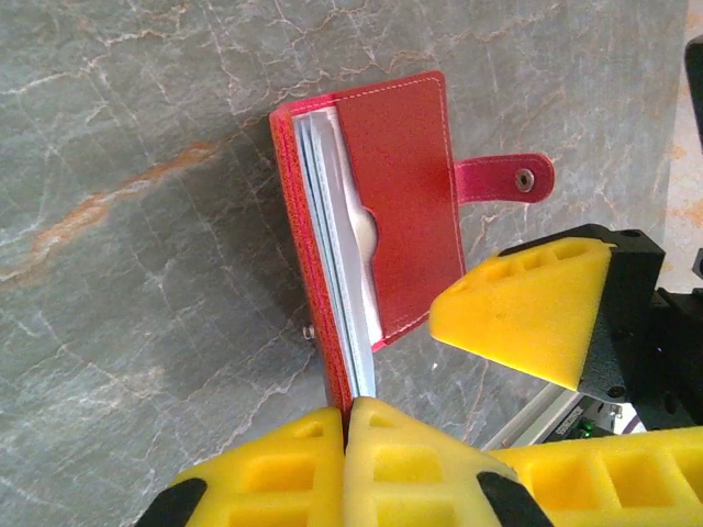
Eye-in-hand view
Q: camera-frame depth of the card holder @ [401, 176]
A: around 16.9 cm
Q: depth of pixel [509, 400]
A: around 28.4 cm
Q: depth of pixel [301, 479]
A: around 7.1 cm
